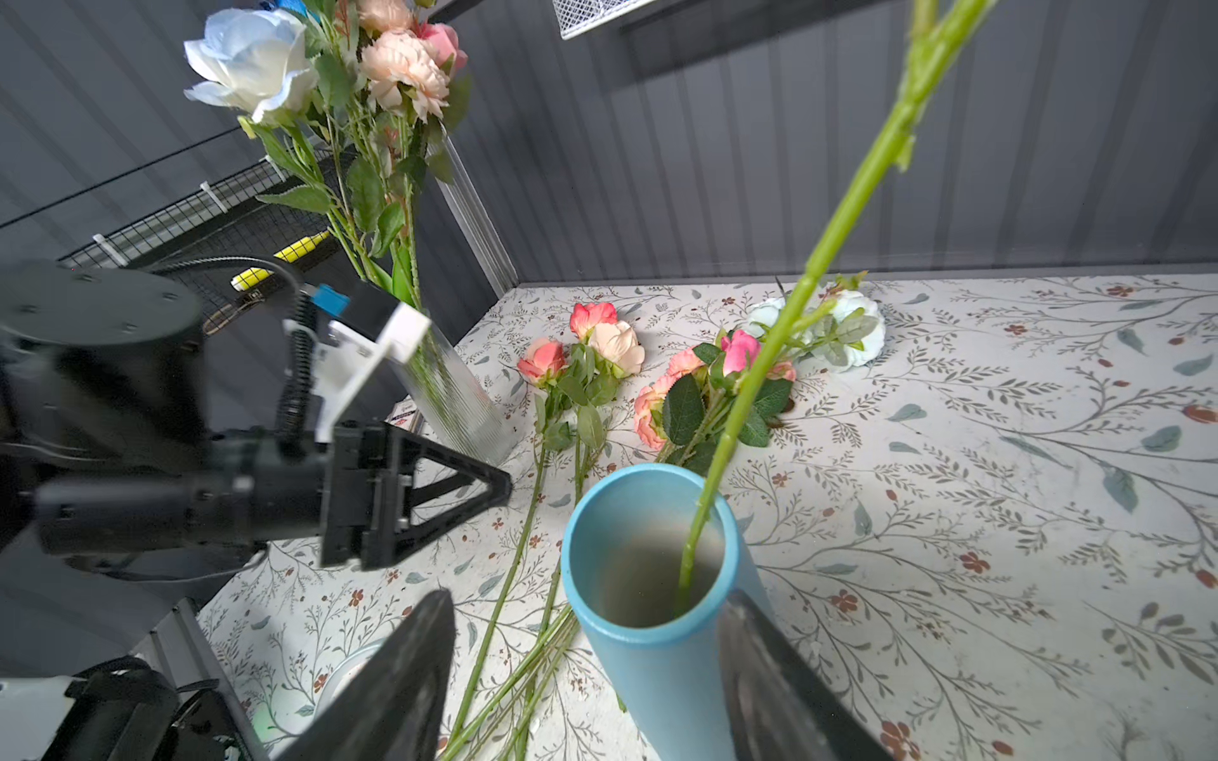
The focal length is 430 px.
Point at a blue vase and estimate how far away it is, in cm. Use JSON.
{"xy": [628, 529], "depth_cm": 19.8}
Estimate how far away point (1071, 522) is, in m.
0.295
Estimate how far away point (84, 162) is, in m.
0.491
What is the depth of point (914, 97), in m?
0.062
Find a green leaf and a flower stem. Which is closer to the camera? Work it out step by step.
Green leaf: pixel (682, 405), depth ≈ 41.3 cm
Flower stem: pixel (949, 35), depth ≈ 5.7 cm
Depths: 5.7 < 41.3
Closer to the camera: flower stem
